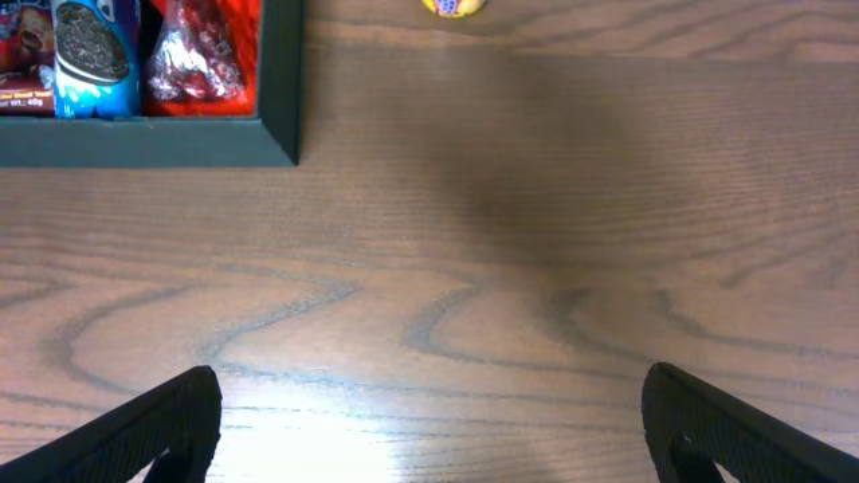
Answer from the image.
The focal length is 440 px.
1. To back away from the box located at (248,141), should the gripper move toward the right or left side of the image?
Right
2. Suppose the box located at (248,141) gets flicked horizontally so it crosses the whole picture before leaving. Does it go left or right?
Right
